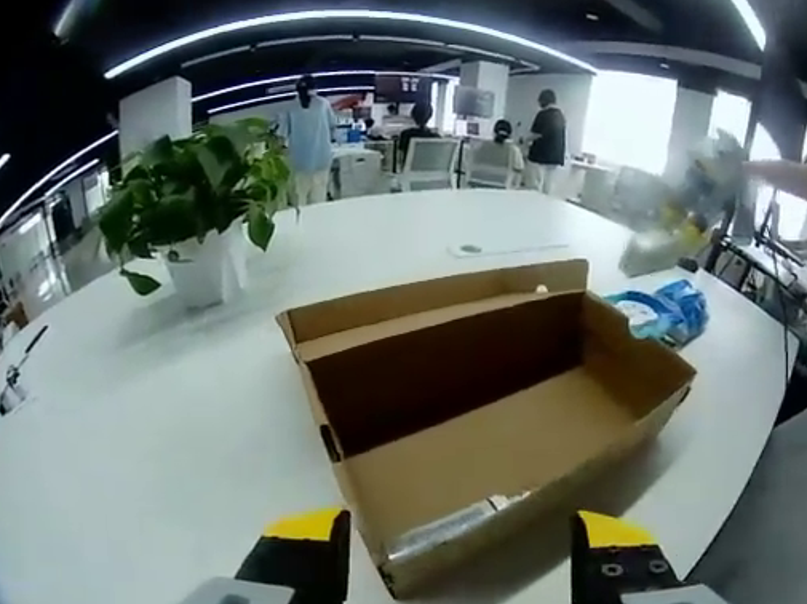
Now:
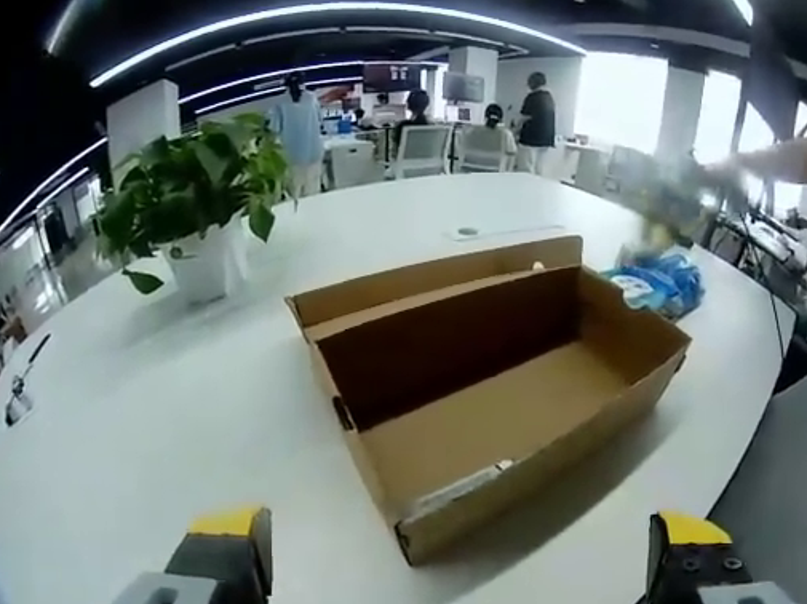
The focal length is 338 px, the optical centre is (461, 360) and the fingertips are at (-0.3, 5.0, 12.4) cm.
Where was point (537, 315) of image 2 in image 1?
[539, 341]
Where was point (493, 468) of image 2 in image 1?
[486, 504]
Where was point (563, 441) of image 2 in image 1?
[561, 482]
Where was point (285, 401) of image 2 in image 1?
[276, 416]
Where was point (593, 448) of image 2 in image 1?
[591, 483]
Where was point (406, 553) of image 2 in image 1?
[391, 589]
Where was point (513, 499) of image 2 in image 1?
[505, 535]
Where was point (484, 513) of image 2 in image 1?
[474, 550]
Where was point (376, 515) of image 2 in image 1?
[361, 545]
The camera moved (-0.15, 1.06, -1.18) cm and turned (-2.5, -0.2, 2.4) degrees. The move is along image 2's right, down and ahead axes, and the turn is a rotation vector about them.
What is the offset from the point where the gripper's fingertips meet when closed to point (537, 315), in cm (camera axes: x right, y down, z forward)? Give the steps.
Match in image 1: (539, 341)
Lens distortion: small
Without the rotation = (539, 341) rotated by (2.5, 0.2, -2.4) degrees = (539, 323)
Shift in y = 323 − 315 = 8 px, too small to triangulate
Depth ≈ 35.4 cm
Right of the camera ≈ 8.1 cm
Down from the camera ≈ -4.8 cm
From the fingertips = (right, down, depth) − fingertips = (8.1, -4.8, 35.4) − (-0.3, 5.0, 12.4) = (8.4, -9.8, 23.0) cm
Would the fingertips close on that exact spot? no
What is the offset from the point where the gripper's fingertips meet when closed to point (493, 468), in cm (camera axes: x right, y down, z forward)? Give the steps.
Match in image 1: (486, 504)
Lens distortion: too large to triangulate
Depth ≈ 23.1 cm
Right of the camera ≈ 2.2 cm
Down from the camera ≈ 7.7 cm
From the fingertips = (right, down, depth) − fingertips = (2.2, 7.7, 23.1) − (-0.3, 5.0, 12.4) = (2.5, 2.7, 10.7) cm
Would the fingertips close on that exact spot? no
